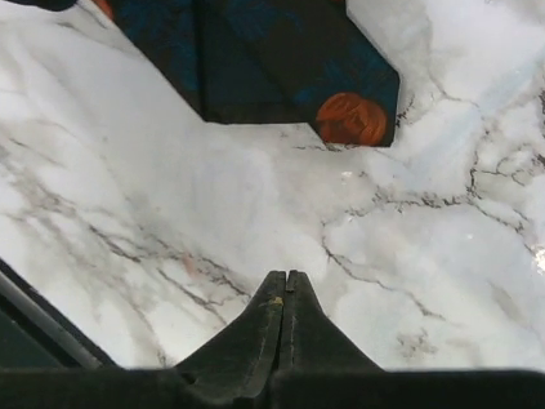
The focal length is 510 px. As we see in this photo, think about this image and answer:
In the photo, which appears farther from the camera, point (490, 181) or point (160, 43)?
point (160, 43)

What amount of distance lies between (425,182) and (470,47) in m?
0.047

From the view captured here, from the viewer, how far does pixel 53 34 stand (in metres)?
0.218

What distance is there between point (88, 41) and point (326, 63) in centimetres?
10.5

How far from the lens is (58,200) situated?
25.4cm

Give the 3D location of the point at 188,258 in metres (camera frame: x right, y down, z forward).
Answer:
(-0.038, 0.025, 0.234)

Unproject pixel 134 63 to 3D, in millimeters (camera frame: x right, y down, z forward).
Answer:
(-55, -56, 207)

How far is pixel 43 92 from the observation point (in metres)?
0.232

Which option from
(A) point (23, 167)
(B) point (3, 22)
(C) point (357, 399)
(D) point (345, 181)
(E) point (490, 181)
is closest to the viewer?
(C) point (357, 399)

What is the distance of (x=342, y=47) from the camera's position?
163 millimetres

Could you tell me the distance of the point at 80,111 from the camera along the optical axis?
22.7 centimetres

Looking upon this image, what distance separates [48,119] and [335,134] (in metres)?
0.139

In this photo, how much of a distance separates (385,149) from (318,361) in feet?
0.364

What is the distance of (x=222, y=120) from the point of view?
197 mm

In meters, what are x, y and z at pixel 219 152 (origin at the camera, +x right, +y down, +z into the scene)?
(-0.021, -0.021, 0.206)

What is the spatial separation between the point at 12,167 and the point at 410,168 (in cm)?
19.5

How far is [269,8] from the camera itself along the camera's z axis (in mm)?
166

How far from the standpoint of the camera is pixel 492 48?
0.498ft

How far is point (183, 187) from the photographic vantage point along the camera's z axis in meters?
0.220

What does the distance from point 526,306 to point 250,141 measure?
0.120 metres

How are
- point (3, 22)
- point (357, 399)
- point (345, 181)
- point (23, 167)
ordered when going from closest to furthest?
point (357, 399)
point (345, 181)
point (3, 22)
point (23, 167)

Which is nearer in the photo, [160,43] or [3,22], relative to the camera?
[160,43]

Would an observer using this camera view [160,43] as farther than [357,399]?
Yes
